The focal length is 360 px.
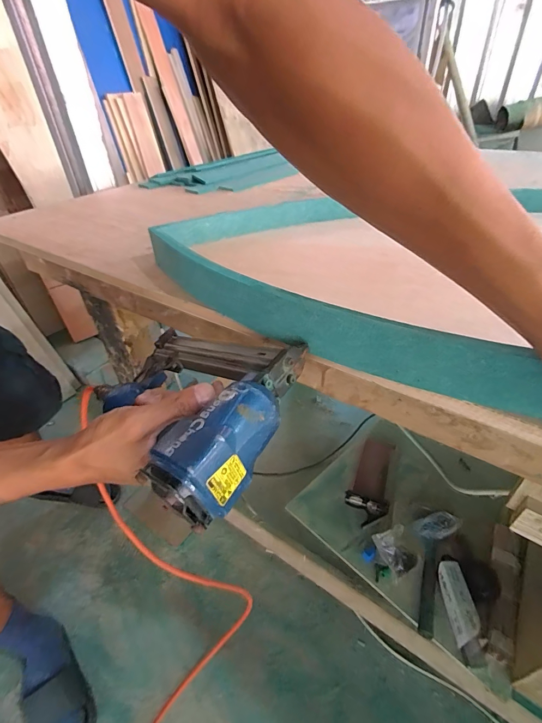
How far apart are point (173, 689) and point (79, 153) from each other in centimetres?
123.1

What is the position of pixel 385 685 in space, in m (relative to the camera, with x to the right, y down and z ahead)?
(0.238, 0.676, 0.740)

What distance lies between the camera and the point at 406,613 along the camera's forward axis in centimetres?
67.4

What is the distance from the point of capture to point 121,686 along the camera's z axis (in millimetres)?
755

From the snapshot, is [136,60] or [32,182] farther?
[136,60]

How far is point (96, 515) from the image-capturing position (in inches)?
42.59

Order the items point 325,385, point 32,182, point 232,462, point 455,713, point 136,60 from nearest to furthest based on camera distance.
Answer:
point 232,462, point 325,385, point 455,713, point 32,182, point 136,60

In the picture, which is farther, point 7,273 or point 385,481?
point 7,273

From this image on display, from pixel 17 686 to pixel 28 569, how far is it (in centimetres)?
26.7

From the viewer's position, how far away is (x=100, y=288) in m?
0.655

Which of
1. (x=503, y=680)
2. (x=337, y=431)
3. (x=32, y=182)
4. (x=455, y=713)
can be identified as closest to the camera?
(x=503, y=680)

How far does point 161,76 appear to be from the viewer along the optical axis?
1812 mm

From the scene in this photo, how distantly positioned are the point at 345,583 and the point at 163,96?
2.259 meters

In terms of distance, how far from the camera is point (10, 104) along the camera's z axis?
4.489ft

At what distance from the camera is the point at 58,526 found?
1.051 m

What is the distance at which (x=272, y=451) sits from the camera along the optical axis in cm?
120.0

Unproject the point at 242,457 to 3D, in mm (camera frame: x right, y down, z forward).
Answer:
(-20, 67, 248)

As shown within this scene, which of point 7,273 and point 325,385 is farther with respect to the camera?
point 7,273

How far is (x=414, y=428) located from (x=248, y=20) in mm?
376

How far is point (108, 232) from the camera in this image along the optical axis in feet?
2.098

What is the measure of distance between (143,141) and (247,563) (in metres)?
1.880

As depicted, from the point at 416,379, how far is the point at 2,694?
3.533ft

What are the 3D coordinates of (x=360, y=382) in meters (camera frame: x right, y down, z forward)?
(0.105, 0.025, 0.416)
